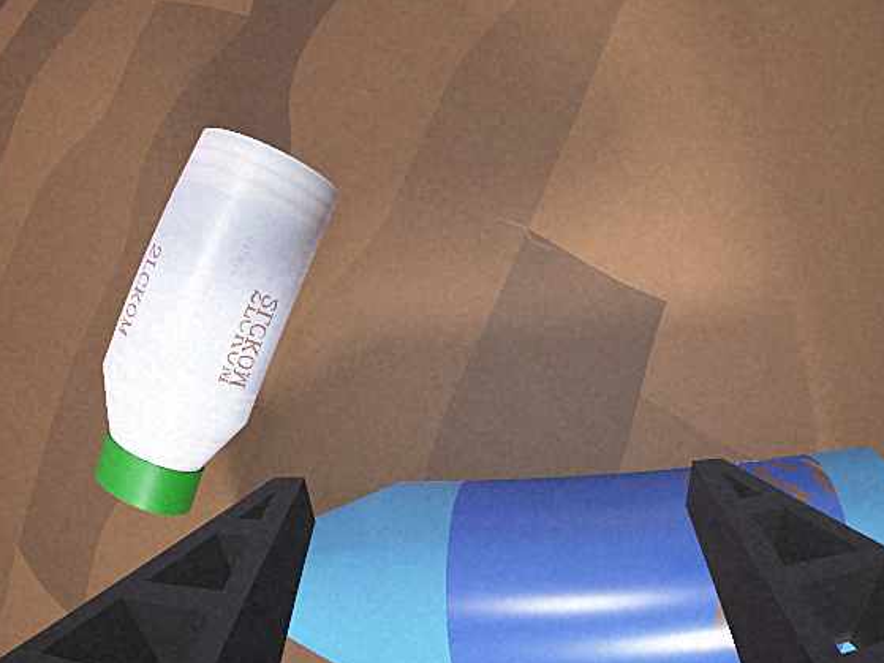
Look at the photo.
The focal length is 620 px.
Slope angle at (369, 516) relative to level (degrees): 56
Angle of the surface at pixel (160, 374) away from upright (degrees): 68
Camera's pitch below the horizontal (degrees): 75
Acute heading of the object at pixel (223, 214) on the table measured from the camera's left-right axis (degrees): 68
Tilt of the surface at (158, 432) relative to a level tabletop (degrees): 41
